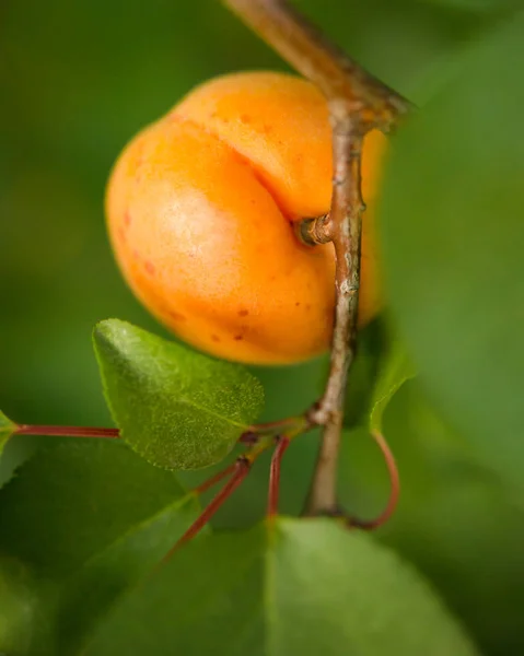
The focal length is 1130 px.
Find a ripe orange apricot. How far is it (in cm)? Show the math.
Position in the image: (237, 219)
Endpoints: (222, 79), (253, 361)
Apparent size = sqrt((253 - 222)^2 + (361 - 79)^2) = 284 px
Real size: about 4.3 cm
Depth = focal length * real size / apparent size = 1130 * 4.3 / 284 = 17.1 cm
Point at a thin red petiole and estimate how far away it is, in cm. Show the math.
Position in the image: (68, 431)
Endpoints: (15, 430), (119, 433)
Apparent size = sqrt((119 - 15)^2 + (433 - 430)^2) = 104 px
Real size: about 1.7 cm
Depth = focal length * real size / apparent size = 1130 * 1.7 / 104 = 18.5 cm
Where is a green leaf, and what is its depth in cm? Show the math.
Position in the image: (282, 600)
Endpoints: (108, 617), (437, 600)
Apparent size = sqrt((437 - 108)^2 + (617 - 600)^2) = 329 px
Real size: about 4.6 cm
Depth = focal length * real size / apparent size = 1130 * 4.6 / 329 = 15.8 cm
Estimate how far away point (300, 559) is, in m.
0.161
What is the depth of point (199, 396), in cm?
17.0
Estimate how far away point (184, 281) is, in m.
0.170
